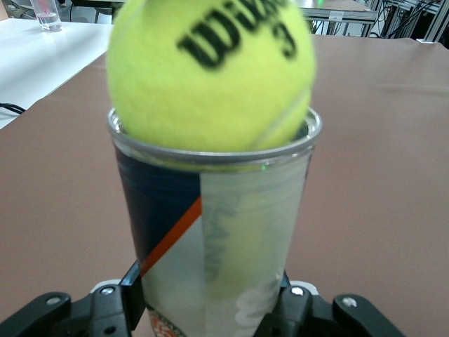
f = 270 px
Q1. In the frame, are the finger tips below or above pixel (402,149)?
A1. The finger tips appear below pixel (402,149) in the frame.

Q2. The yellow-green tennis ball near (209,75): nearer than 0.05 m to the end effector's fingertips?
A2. no

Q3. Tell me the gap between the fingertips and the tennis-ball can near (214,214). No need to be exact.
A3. 4 in in a straight line.

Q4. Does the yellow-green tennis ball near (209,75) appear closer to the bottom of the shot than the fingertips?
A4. No.

